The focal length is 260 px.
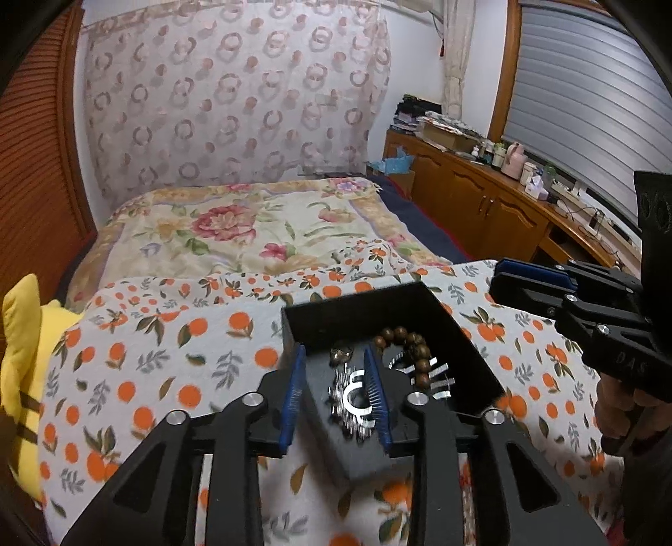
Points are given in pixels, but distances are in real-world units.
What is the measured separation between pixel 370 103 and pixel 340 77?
1.079ft

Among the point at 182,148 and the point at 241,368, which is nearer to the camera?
the point at 241,368

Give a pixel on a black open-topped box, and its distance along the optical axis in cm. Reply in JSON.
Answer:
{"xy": [428, 311], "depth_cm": 21.7}

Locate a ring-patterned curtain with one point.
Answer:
[235,92]

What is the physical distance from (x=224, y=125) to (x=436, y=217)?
162.2 centimetres

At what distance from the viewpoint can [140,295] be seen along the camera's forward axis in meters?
0.442

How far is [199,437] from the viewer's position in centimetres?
6.2

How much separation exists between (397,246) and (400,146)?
1408mm

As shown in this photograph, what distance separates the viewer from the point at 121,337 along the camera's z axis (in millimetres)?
194

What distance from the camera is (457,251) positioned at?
922 millimetres

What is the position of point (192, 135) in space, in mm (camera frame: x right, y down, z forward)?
(-993, -1049, 1370)

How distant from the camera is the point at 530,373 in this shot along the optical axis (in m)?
0.222

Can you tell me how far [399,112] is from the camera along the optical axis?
1.770 m

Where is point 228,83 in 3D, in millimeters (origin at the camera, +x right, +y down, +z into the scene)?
(-723, -1363, 1232)

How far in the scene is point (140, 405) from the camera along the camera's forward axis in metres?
0.152

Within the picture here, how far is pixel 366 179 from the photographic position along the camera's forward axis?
135.0cm

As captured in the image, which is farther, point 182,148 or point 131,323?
point 182,148

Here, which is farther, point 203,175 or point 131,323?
point 203,175

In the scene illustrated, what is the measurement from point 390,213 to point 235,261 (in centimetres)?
69.7
